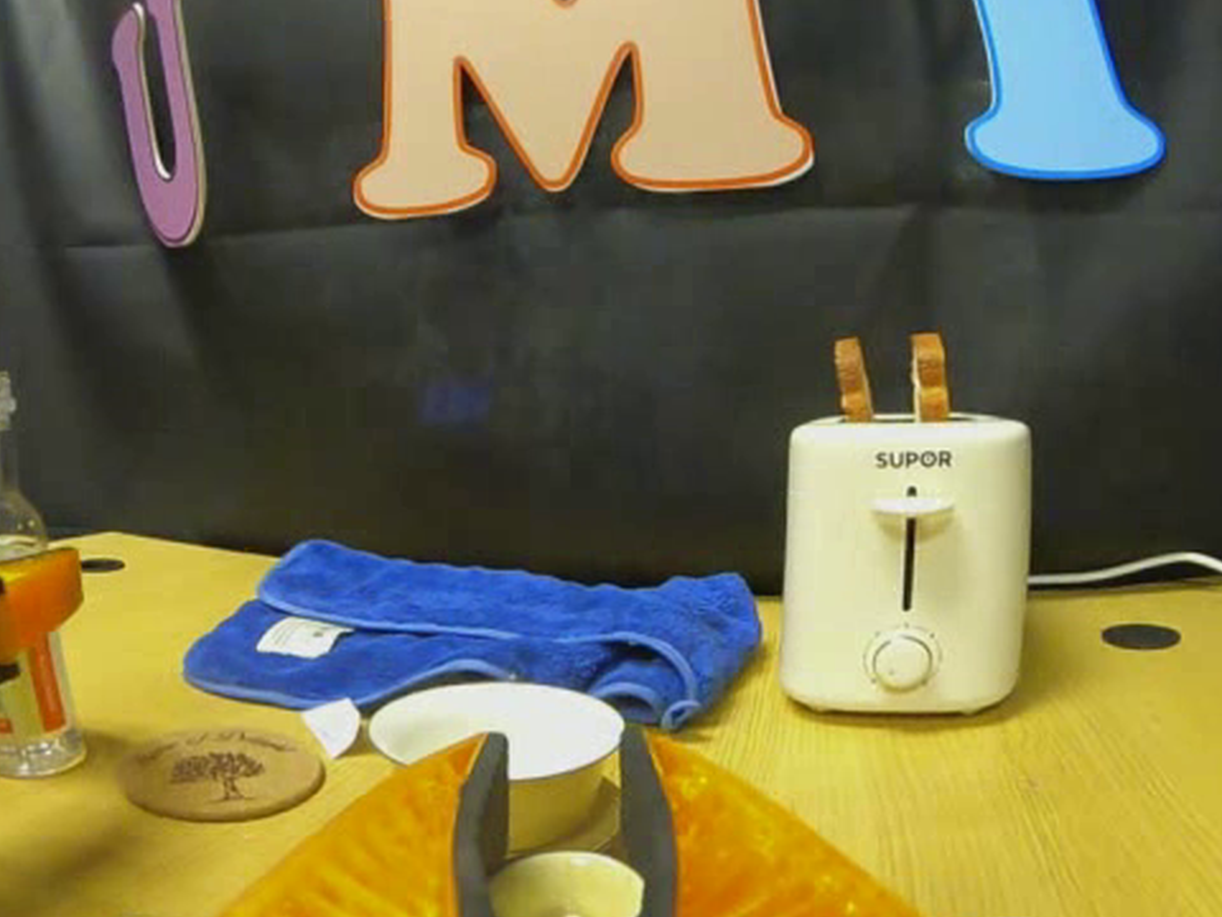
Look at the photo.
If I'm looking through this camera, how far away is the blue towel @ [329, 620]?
19.8 inches
